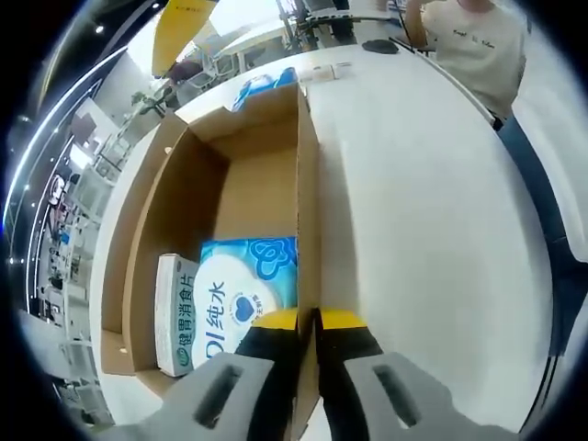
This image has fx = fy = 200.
- Range to the open cardboard shoe box at (234, 184) in cm?
= 24.2
- Guess how far the blue packet at (262, 84) is from the lens. (in cm)
= 21.6
- Depth ordering question: the point at (281, 156) in front of the white table at (423, 230) relative to the camera? (Y/N)
= N
- I'm checking: the point at (417, 103) further than 10 centimeters from the camera? (Y/N)
= Y
